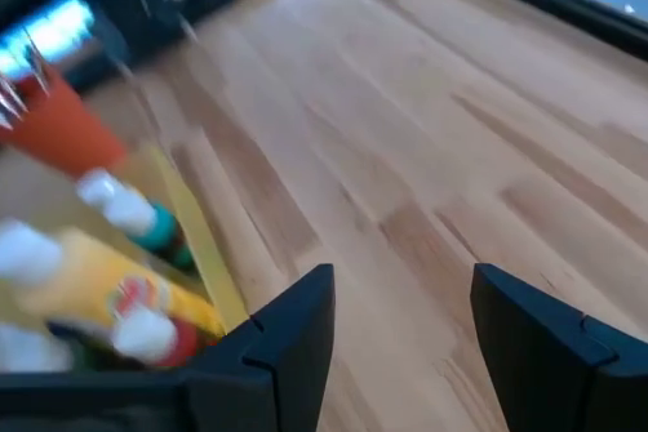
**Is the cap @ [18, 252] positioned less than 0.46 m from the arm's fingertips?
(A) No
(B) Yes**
B

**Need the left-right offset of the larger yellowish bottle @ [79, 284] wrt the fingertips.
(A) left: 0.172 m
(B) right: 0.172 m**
A

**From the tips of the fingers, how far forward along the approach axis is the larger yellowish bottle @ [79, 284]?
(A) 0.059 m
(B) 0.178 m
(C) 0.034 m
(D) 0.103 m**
D

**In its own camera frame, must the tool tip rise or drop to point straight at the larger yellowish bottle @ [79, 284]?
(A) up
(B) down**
B

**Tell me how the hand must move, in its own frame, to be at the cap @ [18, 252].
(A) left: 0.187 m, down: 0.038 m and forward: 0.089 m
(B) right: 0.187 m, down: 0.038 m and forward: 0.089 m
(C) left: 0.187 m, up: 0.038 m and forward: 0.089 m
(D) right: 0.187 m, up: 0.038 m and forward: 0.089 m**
A

